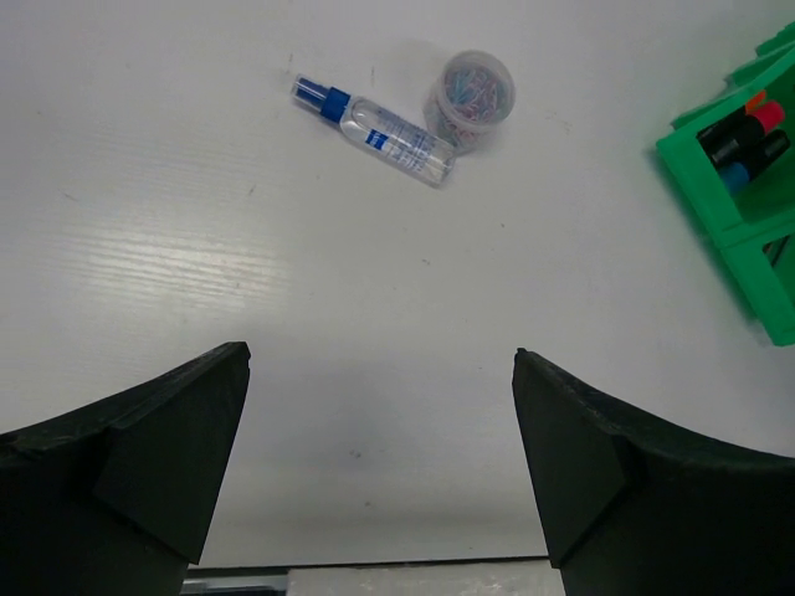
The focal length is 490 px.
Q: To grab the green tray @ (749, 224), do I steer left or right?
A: I'd say right.
